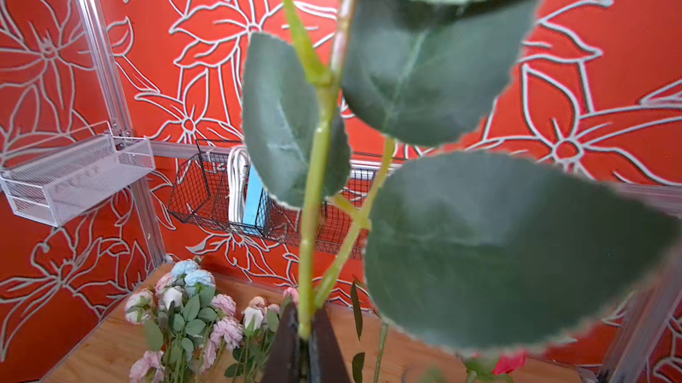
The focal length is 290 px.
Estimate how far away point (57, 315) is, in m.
0.721
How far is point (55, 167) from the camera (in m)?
0.652
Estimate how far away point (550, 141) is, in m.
0.497
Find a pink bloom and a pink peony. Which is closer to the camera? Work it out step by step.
Pink bloom: pixel (146, 373), depth ≈ 60.2 cm
Pink peony: pixel (226, 330), depth ≈ 67.1 cm
Compare the depths: 60.2 < 67.1
Answer: pink bloom
